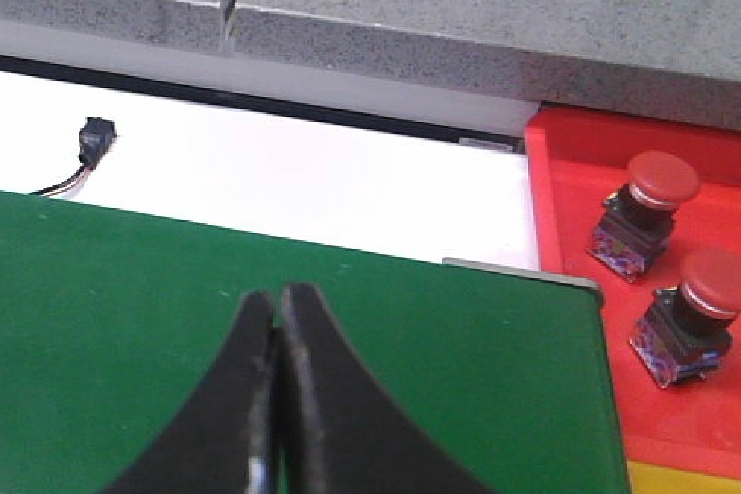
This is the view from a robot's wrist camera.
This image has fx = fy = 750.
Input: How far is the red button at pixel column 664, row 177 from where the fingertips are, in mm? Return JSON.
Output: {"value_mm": 368}
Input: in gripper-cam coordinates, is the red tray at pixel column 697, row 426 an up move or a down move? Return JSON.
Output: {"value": "down"}
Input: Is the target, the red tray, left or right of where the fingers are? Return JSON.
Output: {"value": "right"}
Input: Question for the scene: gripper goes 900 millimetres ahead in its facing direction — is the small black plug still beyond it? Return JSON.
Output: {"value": false}
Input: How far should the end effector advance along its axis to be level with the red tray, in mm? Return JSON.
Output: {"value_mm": 216}
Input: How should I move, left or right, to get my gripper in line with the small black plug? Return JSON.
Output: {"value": "left"}
